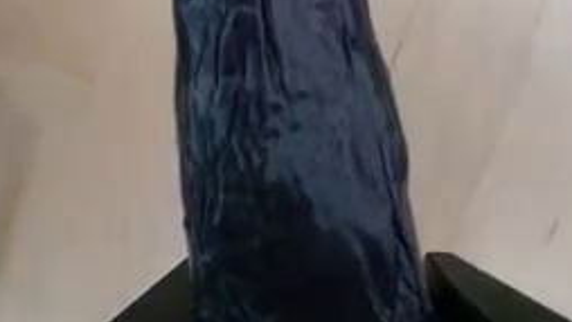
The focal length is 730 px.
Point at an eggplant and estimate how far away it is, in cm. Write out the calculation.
Pixel: (289, 154)
Opposite edges: (181, 165), (403, 145)
Size in the image = sqrt((403 - 181)^2 + (165 - 145)^2) = 223 px
Real size: about 2.6 cm
Depth = focal length * real size / size in the image = 730 * 2.6 / 223 = 8.5 cm
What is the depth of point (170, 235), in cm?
18.1
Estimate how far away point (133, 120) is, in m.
0.18
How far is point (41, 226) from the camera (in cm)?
19.0
